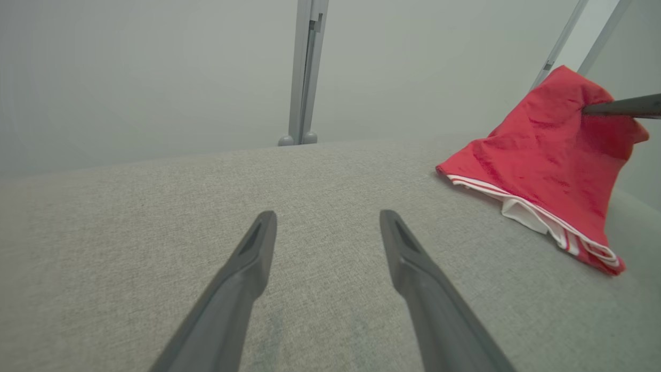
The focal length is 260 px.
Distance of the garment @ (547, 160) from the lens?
30.6 centimeters.
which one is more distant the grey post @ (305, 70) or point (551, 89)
The grey post @ (305, 70).
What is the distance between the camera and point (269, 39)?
52.1 centimeters.
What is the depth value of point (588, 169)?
29.7 centimeters.
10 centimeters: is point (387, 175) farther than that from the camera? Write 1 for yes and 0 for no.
1
